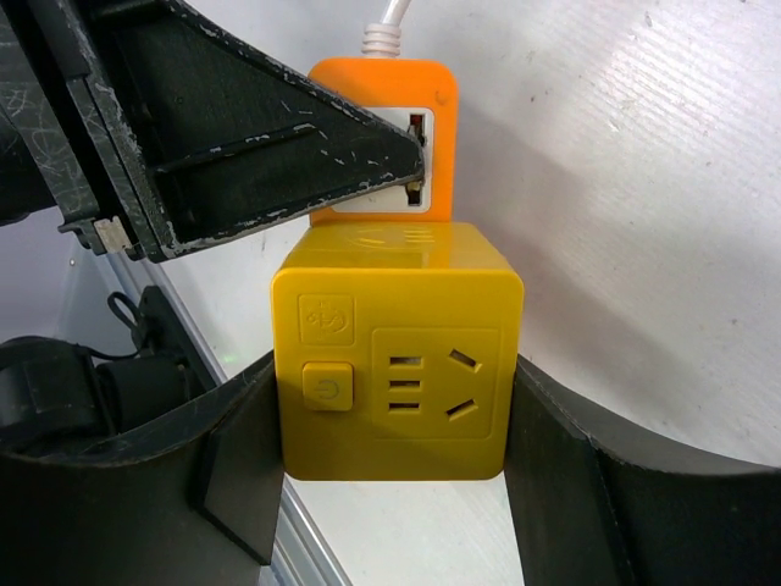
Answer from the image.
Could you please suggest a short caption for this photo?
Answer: Gripper holding a yellow cube-shaped power socket
Looking at this photo, what's the depth of the yellow cube at column 397, row 354? Reply in plain English.
Answer: 11.3 centimeters or so.
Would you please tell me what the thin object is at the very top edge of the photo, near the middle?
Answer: A white cable
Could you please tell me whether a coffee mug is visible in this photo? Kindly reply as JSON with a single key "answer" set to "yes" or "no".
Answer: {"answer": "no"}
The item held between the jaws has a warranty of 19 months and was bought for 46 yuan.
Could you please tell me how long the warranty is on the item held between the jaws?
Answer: 19 months
